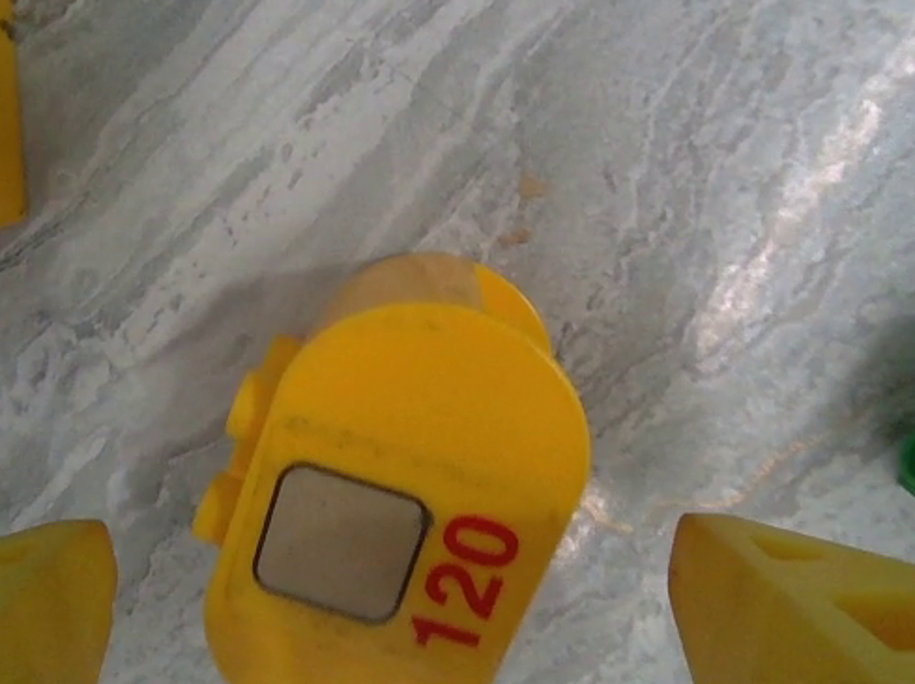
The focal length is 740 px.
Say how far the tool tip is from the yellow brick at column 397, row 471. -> 1.5 centimetres
